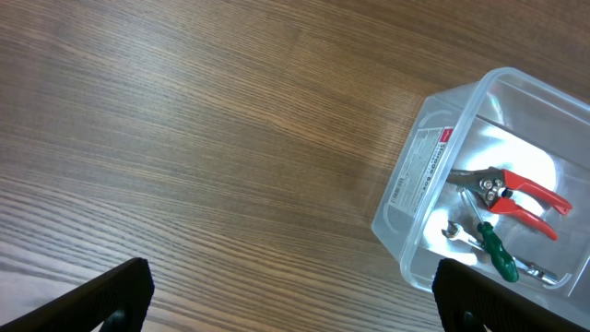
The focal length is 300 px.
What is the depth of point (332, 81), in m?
0.30
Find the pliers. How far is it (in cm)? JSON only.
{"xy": [492, 183], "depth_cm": 33.1}
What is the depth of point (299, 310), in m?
0.33
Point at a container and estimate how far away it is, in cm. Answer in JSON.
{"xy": [502, 123], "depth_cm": 33.6}
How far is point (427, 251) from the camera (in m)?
0.34
